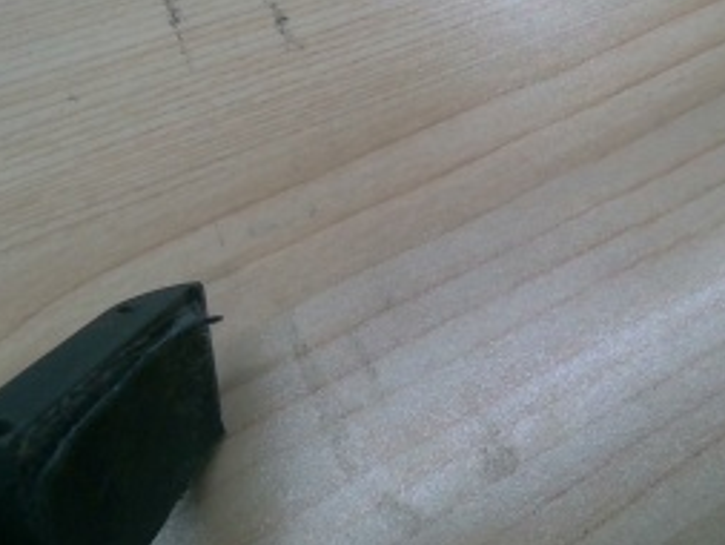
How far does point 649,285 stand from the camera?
0.325 ft

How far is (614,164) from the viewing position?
0.362ft

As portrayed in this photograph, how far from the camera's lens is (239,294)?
0.110 m

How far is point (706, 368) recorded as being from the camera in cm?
9.2

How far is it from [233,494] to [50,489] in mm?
39

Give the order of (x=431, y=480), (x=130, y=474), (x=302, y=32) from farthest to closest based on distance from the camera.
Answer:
(x=302, y=32)
(x=431, y=480)
(x=130, y=474)

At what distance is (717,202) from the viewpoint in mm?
104

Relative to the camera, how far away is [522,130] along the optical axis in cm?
11.7

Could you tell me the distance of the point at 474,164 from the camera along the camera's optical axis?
11.5 cm

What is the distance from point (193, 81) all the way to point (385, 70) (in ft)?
0.129

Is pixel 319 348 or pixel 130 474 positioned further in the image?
pixel 319 348

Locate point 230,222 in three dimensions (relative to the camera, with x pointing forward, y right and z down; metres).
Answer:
(0.116, -0.023, -0.009)

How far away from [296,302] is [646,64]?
0.084m

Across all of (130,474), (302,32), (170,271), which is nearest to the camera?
(130,474)

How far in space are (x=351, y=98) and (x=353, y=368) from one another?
2.19 inches

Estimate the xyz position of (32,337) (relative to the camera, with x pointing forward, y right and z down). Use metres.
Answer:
(0.112, -0.054, 0.011)

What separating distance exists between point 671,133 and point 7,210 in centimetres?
12.5

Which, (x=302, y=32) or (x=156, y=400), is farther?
(x=302, y=32)

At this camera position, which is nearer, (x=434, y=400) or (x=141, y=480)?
(x=141, y=480)

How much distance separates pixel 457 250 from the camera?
10.7 centimetres

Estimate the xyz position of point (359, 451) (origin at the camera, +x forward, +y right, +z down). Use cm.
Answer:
(9.5, 0.0, 2.7)

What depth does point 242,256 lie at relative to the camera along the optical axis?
11.3 cm

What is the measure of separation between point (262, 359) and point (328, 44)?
2.72 inches
